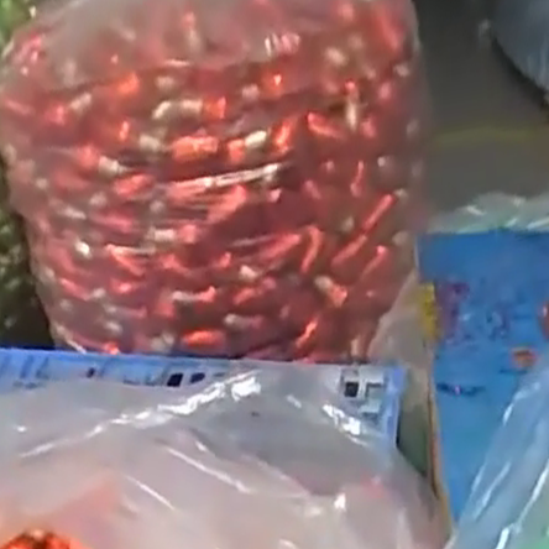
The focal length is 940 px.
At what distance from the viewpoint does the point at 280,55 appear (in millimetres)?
1048

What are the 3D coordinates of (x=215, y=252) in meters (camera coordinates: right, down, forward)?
(-0.070, -0.026, 1.117)

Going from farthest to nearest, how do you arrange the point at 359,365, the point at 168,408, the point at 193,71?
the point at 359,365 → the point at 193,71 → the point at 168,408

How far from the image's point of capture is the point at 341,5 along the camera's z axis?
114.5 cm

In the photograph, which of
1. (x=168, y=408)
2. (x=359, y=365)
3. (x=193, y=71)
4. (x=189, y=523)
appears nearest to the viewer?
(x=189, y=523)

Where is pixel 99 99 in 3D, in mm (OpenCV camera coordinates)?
(-195, -196, 1040)

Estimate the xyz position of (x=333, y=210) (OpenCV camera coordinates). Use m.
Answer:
(0.074, -0.080, 1.195)

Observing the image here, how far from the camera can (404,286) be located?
1.263m

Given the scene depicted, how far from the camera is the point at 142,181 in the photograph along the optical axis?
1.062m

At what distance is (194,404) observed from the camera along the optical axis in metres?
0.765

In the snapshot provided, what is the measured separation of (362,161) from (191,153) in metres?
0.243

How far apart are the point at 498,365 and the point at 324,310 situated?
492 mm

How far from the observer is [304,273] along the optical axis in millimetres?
1220

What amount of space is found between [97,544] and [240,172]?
0.494 metres

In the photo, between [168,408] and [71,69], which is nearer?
[168,408]

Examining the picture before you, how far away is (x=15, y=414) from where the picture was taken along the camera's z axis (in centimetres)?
79.9

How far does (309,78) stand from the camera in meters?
1.075

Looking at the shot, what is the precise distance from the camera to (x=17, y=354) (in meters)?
1.294

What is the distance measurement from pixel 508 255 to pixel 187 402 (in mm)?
347

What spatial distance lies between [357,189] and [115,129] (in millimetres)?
332

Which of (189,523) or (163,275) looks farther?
(163,275)

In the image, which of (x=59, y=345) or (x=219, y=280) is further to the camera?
(x=59, y=345)

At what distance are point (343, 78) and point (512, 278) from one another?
0.343m
